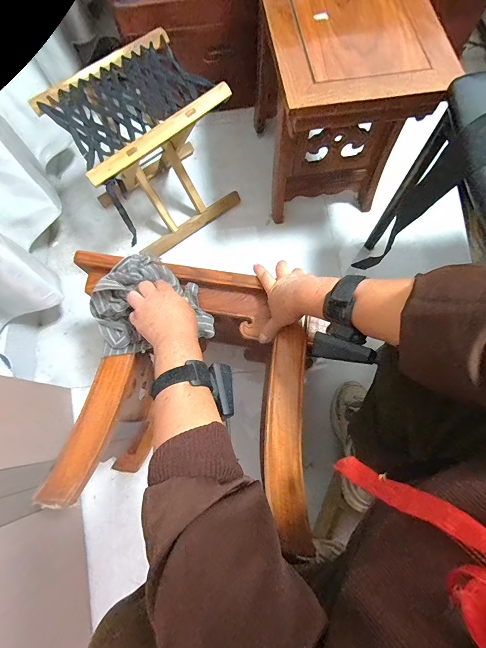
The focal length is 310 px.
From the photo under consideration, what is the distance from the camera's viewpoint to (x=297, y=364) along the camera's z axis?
0.470m

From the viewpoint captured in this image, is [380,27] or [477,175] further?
[380,27]

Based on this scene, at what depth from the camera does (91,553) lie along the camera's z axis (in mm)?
633

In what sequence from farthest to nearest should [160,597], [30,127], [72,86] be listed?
[30,127] → [72,86] → [160,597]

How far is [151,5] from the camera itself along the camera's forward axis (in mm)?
757

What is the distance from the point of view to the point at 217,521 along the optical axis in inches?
8.93

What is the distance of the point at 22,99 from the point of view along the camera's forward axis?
0.711 meters

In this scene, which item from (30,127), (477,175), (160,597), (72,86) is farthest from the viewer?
(30,127)

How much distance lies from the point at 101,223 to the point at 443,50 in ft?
2.746

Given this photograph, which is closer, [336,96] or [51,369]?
[336,96]

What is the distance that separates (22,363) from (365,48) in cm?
93.2

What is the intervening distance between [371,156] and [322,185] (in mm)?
127

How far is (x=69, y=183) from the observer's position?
3.007 ft

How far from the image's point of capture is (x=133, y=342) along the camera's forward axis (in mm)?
488

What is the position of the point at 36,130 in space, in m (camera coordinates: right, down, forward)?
(-0.502, -0.470, 0.758)

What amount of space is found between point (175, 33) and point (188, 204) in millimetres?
417

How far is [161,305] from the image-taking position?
417 mm

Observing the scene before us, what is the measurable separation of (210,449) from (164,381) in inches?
3.95

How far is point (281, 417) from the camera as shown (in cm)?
45.2

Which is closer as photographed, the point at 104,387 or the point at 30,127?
the point at 104,387

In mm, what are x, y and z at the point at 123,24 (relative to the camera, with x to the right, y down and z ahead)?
(-305, -765, 795)

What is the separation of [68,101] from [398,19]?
0.636 metres

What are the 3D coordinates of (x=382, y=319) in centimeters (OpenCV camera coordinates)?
(13.7, -0.5, 30.7)
